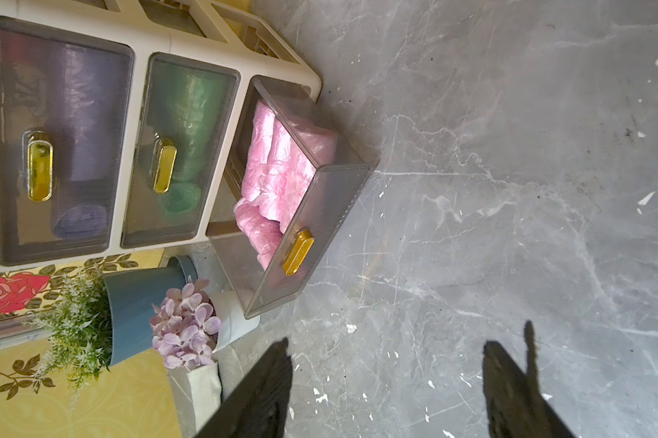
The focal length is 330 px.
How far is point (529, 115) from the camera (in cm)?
21.3
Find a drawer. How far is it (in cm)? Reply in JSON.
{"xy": [60, 74], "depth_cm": 21.0}
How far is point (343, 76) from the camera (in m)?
0.330
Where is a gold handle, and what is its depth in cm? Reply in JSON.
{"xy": [302, 245], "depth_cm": 28.9}
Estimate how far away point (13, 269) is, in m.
0.247
